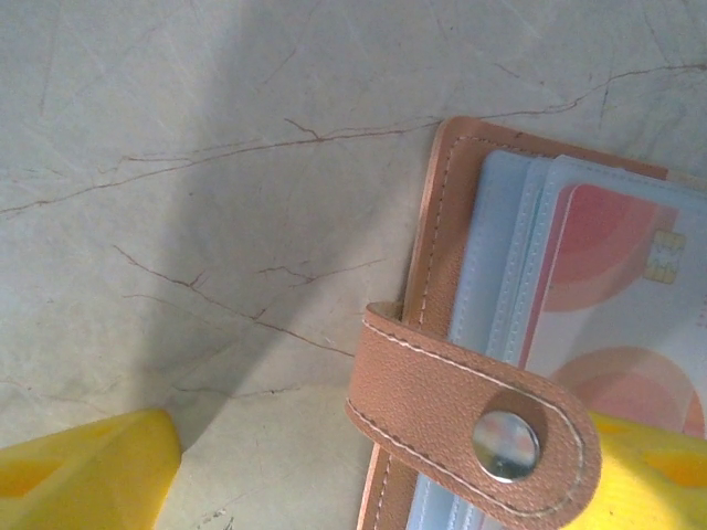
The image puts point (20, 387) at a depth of 8.4 centimetres.
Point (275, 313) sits 9.2 centimetres from the camera.
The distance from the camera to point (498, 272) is 9.0 centimetres.
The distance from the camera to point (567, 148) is 9.9 centimetres.
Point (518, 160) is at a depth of 8.9 centimetres.
